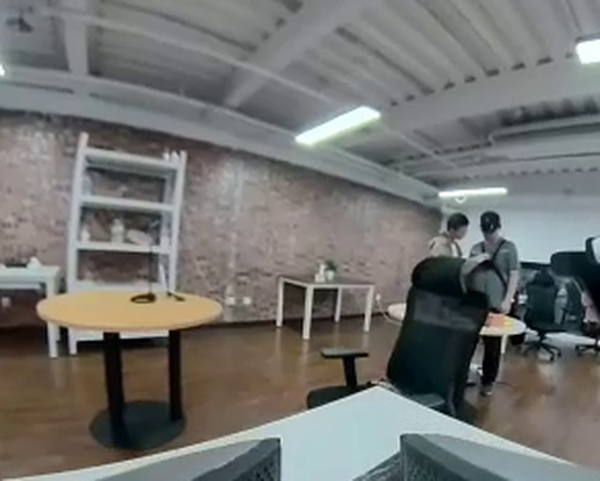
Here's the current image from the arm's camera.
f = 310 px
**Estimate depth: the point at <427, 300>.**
1.35 m

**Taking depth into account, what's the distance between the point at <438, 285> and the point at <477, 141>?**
3.94 m

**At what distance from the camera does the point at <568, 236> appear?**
4.28 m

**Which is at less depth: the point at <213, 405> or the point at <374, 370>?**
The point at <213, 405>

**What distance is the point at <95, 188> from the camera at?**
3.17 m

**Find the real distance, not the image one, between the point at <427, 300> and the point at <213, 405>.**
1.63 m

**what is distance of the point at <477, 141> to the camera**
4.19 m

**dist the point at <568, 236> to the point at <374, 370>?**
4.35 m

